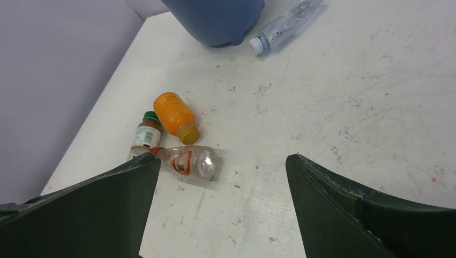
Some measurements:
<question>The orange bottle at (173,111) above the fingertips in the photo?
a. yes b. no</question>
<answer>a. yes</answer>
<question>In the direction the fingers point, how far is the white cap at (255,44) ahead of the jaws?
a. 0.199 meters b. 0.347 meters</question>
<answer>b. 0.347 meters</answer>
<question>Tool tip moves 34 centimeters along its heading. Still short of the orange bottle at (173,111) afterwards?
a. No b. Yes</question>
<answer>a. No</answer>
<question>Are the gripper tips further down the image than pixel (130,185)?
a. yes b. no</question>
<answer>b. no</answer>
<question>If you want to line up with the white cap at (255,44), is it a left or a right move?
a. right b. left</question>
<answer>a. right</answer>
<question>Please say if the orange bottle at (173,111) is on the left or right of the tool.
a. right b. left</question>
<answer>b. left</answer>
